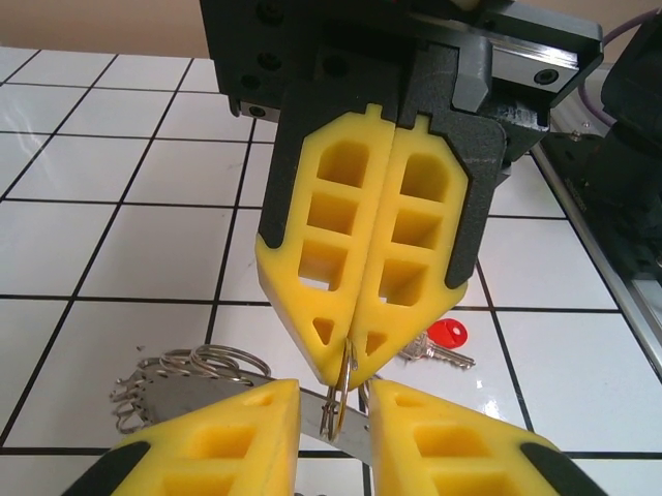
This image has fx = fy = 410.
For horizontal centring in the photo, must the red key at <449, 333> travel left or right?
Left
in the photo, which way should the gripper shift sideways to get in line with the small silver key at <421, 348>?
Right
